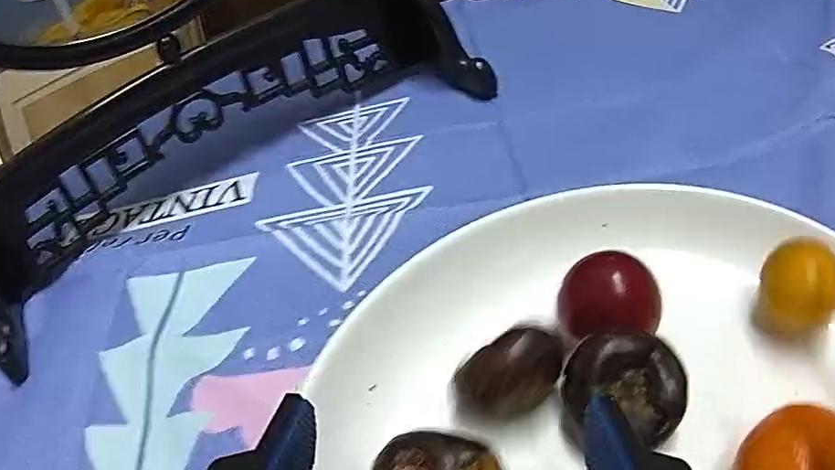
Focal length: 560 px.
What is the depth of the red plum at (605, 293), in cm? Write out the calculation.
Actual size ≈ 3.8 cm
Edges: (557, 298), (659, 289)
Size in pixels = √((659 − 557)² + (298 − 289)²) = 102 px
Depth = focal length × actual size / size in pixels = 560 × 3.8 / 102 = 20.9 cm
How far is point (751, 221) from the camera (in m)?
0.220
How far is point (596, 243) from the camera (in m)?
0.241
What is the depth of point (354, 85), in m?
0.412
